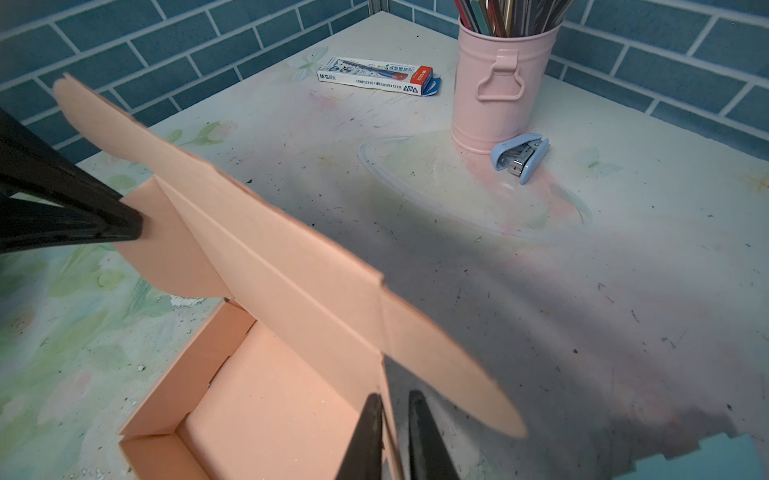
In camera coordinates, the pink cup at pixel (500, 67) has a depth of 10 inches.
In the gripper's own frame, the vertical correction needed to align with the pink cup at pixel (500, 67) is 5 inches up.
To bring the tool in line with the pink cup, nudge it right.
